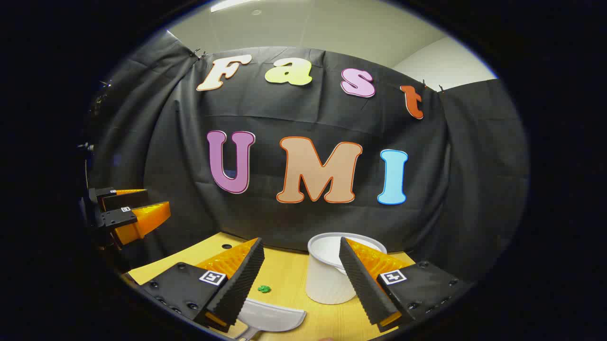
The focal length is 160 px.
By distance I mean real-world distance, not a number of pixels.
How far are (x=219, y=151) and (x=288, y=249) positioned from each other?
0.630 m

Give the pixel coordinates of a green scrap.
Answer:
[264, 289]

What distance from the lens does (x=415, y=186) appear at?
0.558 m

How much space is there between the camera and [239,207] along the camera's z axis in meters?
0.600

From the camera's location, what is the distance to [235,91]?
25.88 inches

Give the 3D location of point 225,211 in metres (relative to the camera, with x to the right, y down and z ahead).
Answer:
(-0.361, 0.194, 0.603)

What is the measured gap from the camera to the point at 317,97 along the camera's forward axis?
66.2 cm

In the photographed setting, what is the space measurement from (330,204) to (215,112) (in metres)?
0.769

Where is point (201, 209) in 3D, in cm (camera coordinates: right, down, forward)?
(-51.7, 19.9, 61.9)

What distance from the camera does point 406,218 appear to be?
0.541 meters

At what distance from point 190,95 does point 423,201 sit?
4.588ft

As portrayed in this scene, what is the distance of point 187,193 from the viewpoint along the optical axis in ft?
1.896

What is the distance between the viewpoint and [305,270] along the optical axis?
1.674 feet

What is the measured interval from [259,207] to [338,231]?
0.347 metres

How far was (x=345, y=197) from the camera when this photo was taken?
587mm
